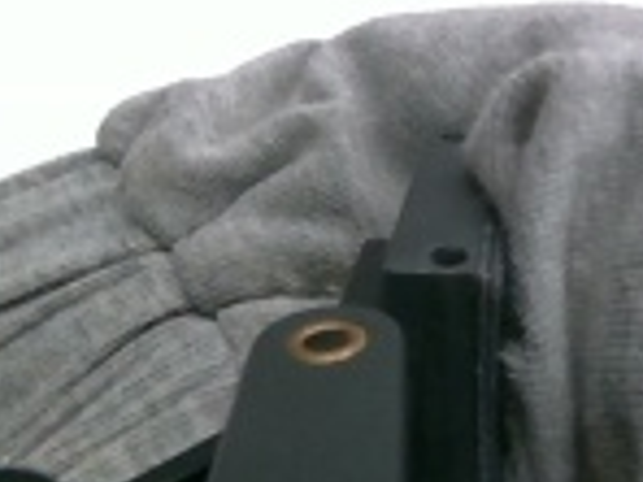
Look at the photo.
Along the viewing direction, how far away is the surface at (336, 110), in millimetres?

113 mm.

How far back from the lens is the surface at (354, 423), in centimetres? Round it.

7 cm.

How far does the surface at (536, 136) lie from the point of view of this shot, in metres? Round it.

0.09 m.

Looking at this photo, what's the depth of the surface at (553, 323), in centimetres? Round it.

8 cm.

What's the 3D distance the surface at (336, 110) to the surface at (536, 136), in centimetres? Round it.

3 cm.

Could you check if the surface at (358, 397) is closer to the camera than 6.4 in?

Yep.

